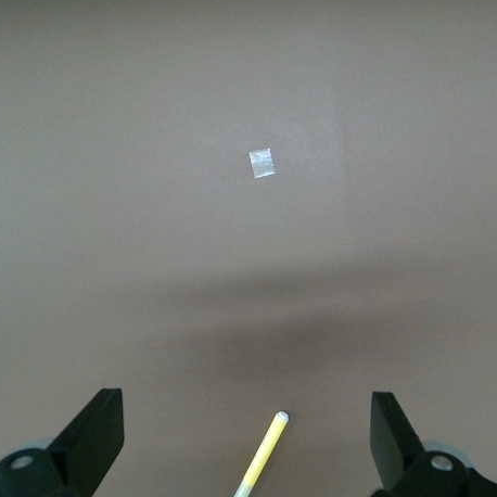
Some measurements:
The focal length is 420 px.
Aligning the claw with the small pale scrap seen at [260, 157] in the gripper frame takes 1 centimeter left and 13 centimeters up.
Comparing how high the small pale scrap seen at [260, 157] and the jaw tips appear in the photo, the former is higher.
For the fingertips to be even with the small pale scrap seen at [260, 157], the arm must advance 33 centimeters.
